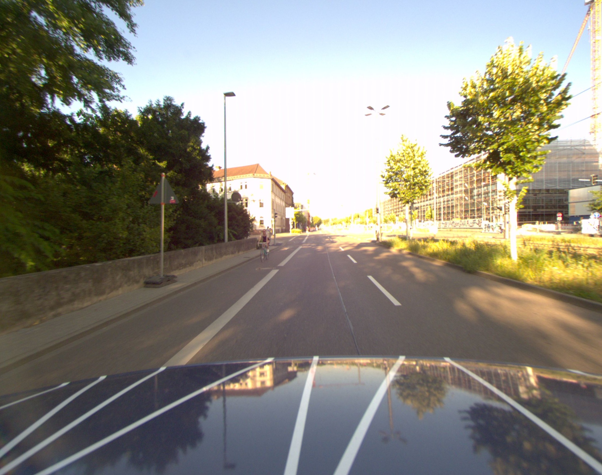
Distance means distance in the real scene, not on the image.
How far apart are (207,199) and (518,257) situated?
1300cm

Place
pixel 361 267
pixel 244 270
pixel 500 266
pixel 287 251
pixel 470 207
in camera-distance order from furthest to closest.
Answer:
pixel 470 207
pixel 287 251
pixel 244 270
pixel 361 267
pixel 500 266

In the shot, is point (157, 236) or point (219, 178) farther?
point (219, 178)

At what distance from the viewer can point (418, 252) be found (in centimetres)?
1185

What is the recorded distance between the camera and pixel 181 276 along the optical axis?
8.04 metres

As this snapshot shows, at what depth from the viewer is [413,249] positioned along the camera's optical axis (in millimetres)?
13188

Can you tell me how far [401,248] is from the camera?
1511cm

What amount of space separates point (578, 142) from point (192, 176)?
282 feet

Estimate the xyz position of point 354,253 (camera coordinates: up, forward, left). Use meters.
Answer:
(-0.94, 15.42, -3.33)

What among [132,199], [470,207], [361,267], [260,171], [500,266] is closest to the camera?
[500,266]

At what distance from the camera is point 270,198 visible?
5437cm

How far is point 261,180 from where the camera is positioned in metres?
53.4

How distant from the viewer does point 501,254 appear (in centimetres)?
769

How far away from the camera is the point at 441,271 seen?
8461 millimetres

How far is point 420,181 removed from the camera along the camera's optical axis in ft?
54.4

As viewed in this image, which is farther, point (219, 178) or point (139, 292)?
point (219, 178)

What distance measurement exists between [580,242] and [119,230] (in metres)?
23.7

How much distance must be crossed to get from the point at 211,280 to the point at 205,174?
5.66 meters

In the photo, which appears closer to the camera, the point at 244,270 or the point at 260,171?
the point at 244,270

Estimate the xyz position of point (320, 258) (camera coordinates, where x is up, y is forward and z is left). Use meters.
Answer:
(-1.11, 13.57, -1.08)

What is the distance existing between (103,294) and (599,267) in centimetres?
1262

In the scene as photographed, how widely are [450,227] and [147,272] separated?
7813 cm

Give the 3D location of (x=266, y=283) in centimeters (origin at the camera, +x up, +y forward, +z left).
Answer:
(-140, 798, 104)
